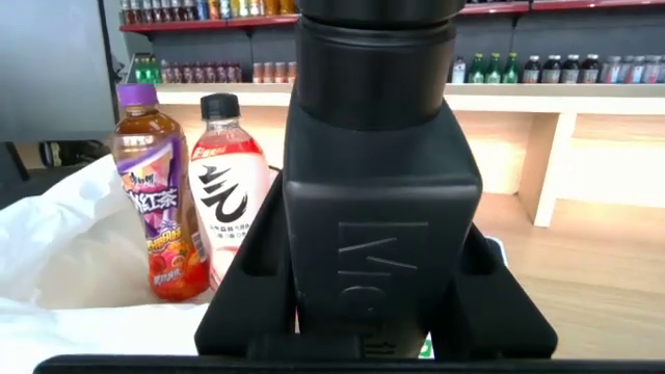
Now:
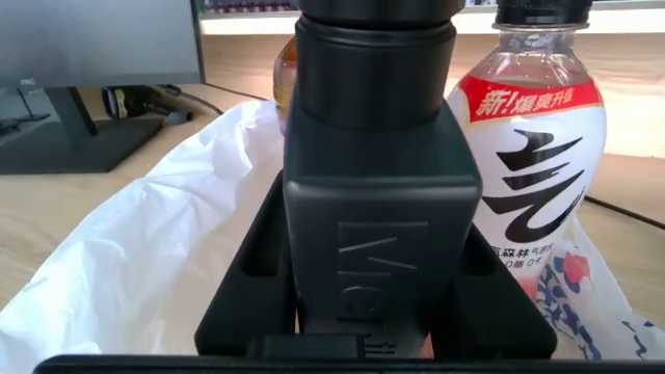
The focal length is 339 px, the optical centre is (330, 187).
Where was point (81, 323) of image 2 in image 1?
out of view
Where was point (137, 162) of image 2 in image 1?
hidden
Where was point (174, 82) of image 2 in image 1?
[96, 138]
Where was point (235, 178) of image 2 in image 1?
[91, 199]
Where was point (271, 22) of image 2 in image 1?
[166, 96]
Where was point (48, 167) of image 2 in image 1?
out of view
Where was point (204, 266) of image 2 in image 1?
[62, 250]
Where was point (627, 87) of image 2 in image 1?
hidden
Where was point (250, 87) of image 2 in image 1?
hidden
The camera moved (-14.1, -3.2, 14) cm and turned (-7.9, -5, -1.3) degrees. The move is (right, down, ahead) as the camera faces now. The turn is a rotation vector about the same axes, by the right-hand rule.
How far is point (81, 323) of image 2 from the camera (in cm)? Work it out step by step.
In image 1: out of view, so can't triangulate
Estimated depth ≈ 12.0 cm
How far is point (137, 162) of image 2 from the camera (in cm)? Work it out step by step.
In image 1: hidden, so can't triangulate
Estimated depth ≈ 47.1 cm
